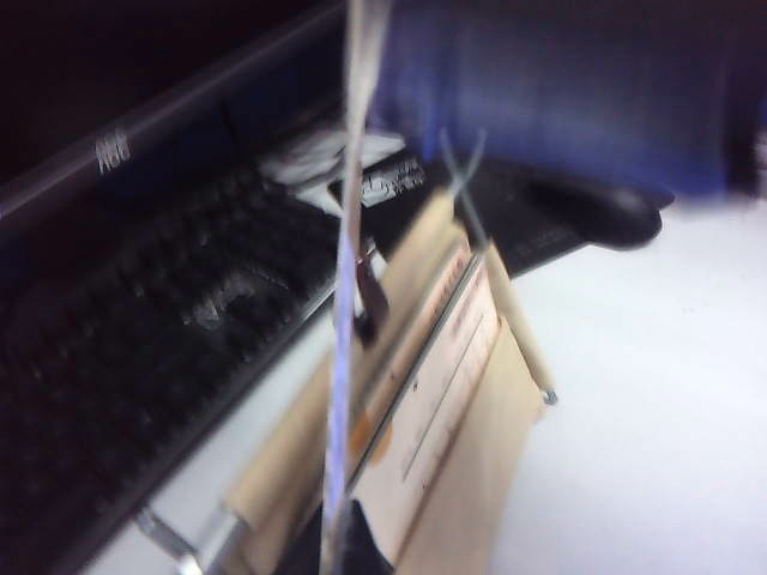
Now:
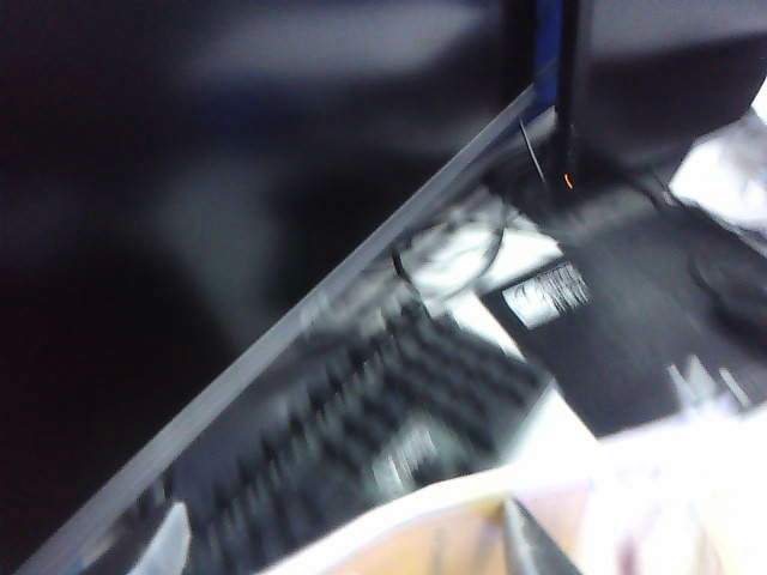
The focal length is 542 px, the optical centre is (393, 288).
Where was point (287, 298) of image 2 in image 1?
[77, 133]
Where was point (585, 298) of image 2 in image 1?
[420, 182]
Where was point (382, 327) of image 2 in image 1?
[216, 199]
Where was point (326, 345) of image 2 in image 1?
[161, 215]
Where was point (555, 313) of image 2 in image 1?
[392, 194]
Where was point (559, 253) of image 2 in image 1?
[403, 146]
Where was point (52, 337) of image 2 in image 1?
out of view
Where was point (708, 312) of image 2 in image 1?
[523, 186]
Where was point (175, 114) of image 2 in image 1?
out of view
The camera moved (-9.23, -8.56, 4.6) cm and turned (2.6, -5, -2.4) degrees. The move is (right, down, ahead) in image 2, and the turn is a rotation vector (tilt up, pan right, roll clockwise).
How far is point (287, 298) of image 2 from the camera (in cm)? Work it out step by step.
In image 1: (77, 133)
Lens distortion: small
Corrected for the turn = (77, 133) rotated by (-2.6, 5, 2.4) degrees = (146, 154)
Shift in y = 154 - 298 = -144 px
Pixels from centre = 154 - 288 = -134 px
Depth = (focal length * move down - pixels from centre * move ahead) / shift = (542 * (-8.56) - (-134) * 4.6) / (-144) = (-4639.52 - (-616.4)) / (-144) = -4023.12 / (-144) = 27.9 cm
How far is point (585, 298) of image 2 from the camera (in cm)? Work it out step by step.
In image 1: (420, 182)
Lens distortion: small
Corrected for the turn = (420, 182) rotated by (-2.6, 5, 2.4) degrees = (471, 209)
Shift in x = 471 - 585 = -114 px
Pixels from centre = 471 - 393 = 78 px
Depth = (focal length * move right - pixels from centre * move ahead) / shift = (542 * (-9.23) - 78 * 4.6) / (-114) = (-5002.66 - 358.8) / (-114) = -5361.46 / (-114) = 47.0 cm
